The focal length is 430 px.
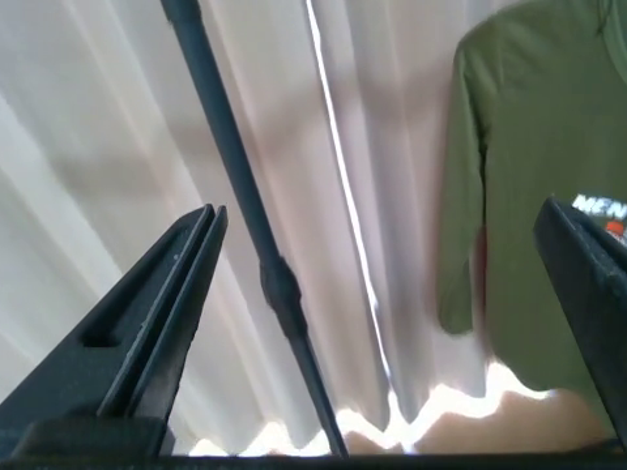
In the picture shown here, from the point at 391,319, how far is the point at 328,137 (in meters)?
0.361

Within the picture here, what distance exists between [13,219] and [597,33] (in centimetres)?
70.1

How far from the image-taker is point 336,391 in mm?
911

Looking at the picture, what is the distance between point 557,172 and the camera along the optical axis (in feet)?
1.276

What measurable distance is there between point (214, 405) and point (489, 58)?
842 millimetres

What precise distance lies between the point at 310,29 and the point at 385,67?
10.2cm

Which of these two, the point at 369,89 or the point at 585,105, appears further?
the point at 369,89

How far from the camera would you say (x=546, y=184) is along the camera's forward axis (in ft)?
1.319

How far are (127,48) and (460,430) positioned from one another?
997 millimetres

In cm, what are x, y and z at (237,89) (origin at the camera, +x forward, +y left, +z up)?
(51.6, 9.0, 17.4)

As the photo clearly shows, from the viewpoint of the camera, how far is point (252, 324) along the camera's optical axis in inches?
29.08

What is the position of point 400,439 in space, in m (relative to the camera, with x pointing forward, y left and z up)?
(0.991, -0.206, -0.483)

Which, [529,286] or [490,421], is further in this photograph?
[490,421]

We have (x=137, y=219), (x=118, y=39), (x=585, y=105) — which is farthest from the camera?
(x=137, y=219)

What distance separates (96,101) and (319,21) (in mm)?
274

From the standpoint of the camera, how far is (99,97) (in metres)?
0.509

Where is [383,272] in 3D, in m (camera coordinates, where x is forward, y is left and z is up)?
(0.672, -0.112, -0.059)

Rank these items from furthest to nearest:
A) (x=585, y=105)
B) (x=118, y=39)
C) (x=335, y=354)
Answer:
1. (x=335, y=354)
2. (x=118, y=39)
3. (x=585, y=105)

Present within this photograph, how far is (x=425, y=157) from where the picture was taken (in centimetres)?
58.3

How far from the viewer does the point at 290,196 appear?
1.971 feet

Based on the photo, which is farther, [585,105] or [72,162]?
[72,162]

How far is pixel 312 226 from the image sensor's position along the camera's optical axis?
0.625 meters

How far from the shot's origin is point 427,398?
0.930 meters
